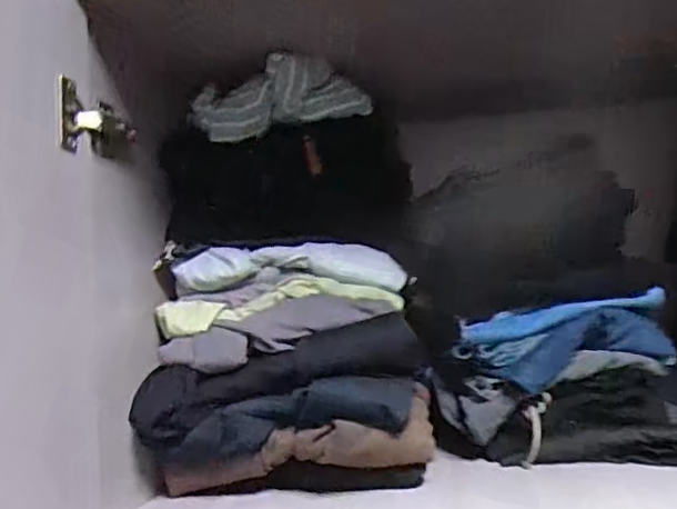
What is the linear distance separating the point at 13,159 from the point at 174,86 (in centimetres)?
21.8

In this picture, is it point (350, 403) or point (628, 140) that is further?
point (628, 140)

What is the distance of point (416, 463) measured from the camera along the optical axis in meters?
0.619

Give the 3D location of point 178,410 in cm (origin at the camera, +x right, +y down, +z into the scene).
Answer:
(-15.4, 14.9, 59.4)

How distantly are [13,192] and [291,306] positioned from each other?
0.278 metres

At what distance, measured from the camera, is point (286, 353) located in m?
0.615

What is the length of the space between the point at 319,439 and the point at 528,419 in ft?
0.792

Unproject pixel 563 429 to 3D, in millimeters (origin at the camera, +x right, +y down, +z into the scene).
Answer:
(250, 194, 689)

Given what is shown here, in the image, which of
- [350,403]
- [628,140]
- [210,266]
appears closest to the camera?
[350,403]

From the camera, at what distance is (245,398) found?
1.980 ft

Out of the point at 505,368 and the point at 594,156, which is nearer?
the point at 505,368

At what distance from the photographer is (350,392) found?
0.599 m

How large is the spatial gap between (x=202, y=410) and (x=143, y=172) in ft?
0.842

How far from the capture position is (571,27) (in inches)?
29.79

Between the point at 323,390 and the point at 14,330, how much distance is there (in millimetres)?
288

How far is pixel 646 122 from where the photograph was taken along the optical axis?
0.774 metres

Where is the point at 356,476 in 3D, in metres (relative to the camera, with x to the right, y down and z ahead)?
(0.018, 0.218, 0.611)

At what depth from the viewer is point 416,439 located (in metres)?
0.615

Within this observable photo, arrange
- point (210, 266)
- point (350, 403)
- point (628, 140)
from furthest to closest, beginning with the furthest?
point (628, 140) > point (210, 266) > point (350, 403)

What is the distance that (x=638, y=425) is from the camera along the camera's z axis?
2.236ft

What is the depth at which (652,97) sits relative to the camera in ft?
2.519

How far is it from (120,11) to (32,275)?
270 mm

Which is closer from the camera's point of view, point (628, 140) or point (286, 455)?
point (286, 455)
